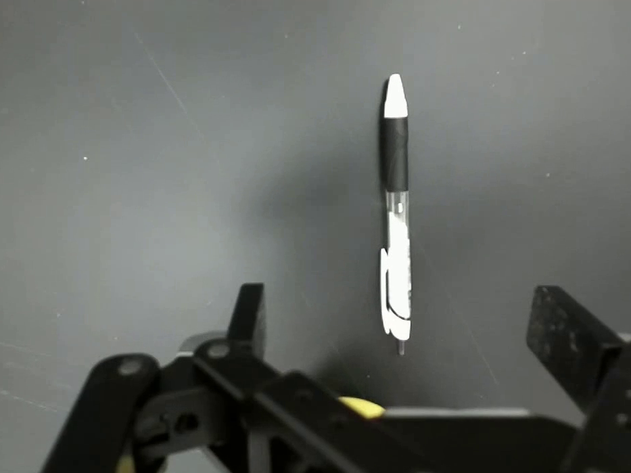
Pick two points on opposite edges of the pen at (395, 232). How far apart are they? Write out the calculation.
Actual size: about 13.3 cm
Endpoints: (395, 74), (395, 338)
Size in the image = 338 - 74 = 264 px
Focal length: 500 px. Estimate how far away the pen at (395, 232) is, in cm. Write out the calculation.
Depth = focal length * actual size / size in the image = 500 * 13.3 / 264 = 25.2 cm
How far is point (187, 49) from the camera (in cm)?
23.5
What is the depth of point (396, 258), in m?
0.253
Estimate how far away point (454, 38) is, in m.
0.236
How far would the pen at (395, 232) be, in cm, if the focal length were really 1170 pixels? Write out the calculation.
Depth = focal length * actual size / size in the image = 1170 * 13.3 / 264 = 58.9 cm
